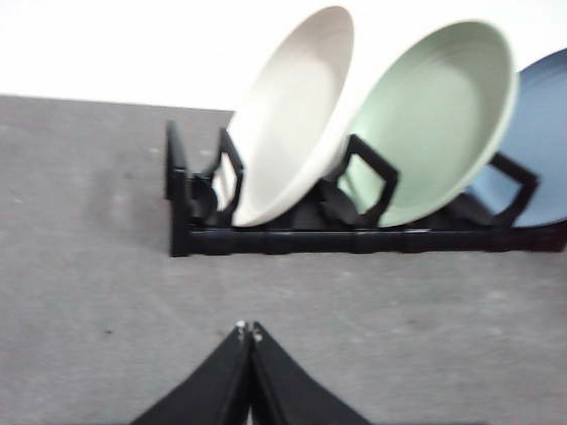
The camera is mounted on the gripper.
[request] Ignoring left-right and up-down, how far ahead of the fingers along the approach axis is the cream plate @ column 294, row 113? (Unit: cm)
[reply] 31.9 centimetres
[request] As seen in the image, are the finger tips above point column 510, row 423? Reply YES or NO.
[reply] YES
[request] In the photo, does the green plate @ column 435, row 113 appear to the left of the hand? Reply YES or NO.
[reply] NO
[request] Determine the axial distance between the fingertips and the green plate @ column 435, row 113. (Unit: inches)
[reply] 13.4 inches
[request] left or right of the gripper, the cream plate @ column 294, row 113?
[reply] Right
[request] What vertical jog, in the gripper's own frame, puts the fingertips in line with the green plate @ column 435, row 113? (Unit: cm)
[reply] Up: 3.5 centimetres
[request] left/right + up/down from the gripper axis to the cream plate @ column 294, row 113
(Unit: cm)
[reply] Right: 4.2 centimetres, up: 3.7 centimetres
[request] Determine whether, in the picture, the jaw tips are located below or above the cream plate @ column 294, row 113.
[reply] Below
